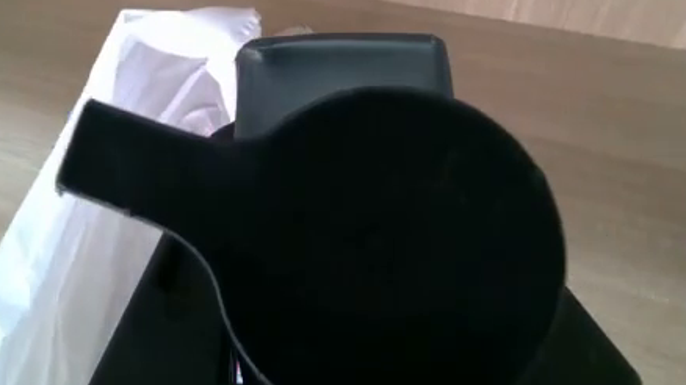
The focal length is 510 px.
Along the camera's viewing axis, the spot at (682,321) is 392 millimetres out.
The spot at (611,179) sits 438 millimetres from the camera.
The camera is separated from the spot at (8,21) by 559 millimetres.
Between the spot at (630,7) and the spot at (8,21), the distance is 647 millimetres.
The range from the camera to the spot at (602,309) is 397 millimetres.
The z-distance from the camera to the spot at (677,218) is 423 millimetres.
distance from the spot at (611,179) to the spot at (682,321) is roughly 113 millimetres
